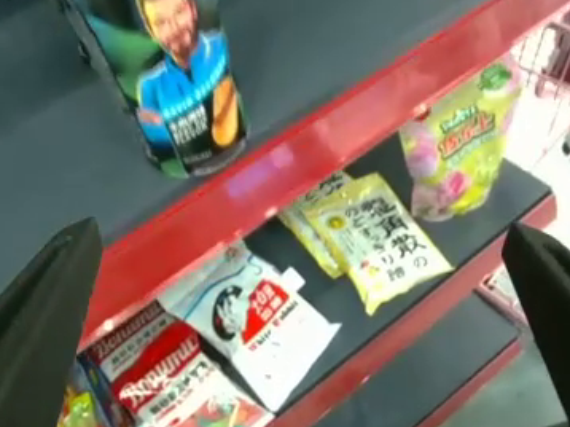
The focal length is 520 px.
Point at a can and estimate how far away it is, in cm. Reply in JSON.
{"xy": [142, 8], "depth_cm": 20.8}
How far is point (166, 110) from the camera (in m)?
0.25
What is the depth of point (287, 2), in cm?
37.2
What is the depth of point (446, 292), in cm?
70.0
